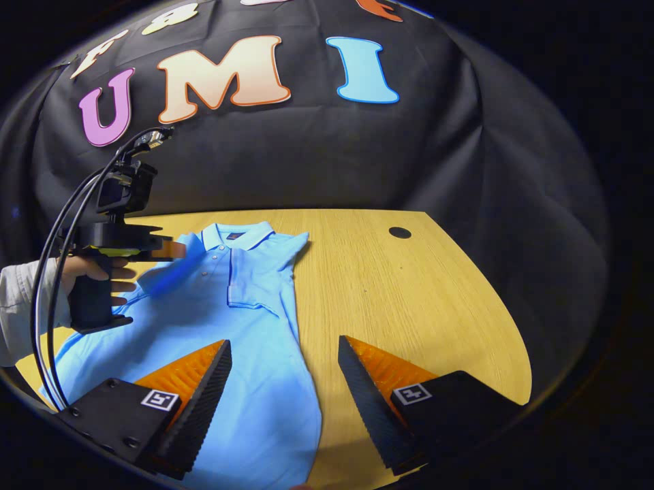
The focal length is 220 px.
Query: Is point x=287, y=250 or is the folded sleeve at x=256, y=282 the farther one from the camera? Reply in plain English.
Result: Point x=287, y=250, by depth.
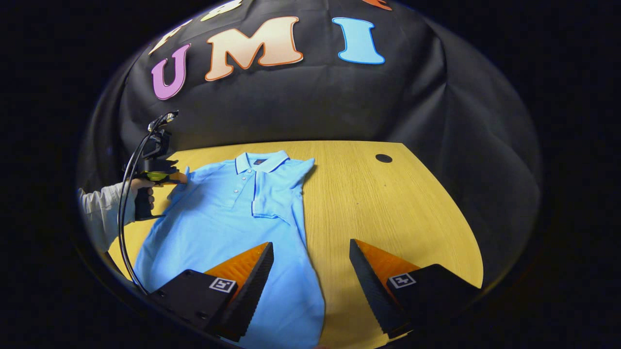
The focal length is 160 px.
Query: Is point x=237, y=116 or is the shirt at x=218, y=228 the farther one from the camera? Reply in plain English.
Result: Point x=237, y=116, by depth.
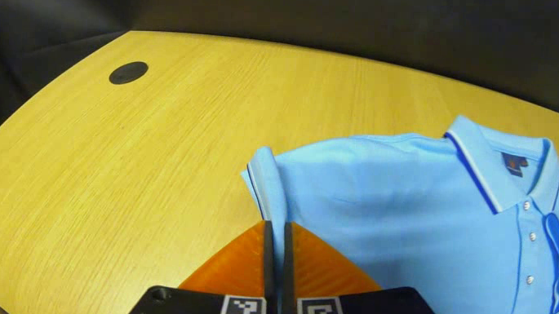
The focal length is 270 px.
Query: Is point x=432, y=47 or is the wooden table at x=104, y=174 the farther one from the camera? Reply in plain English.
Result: Point x=432, y=47, by depth.
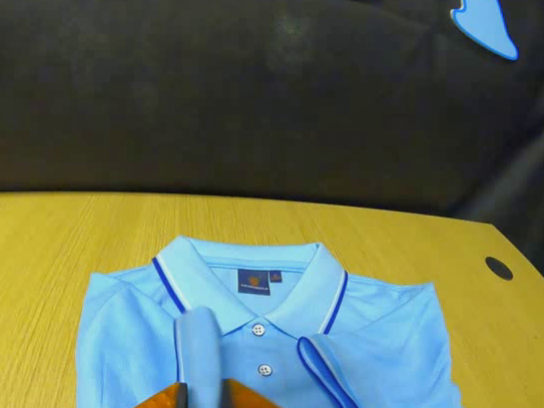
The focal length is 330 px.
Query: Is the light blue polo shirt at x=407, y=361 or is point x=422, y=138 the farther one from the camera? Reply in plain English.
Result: Point x=422, y=138, by depth.
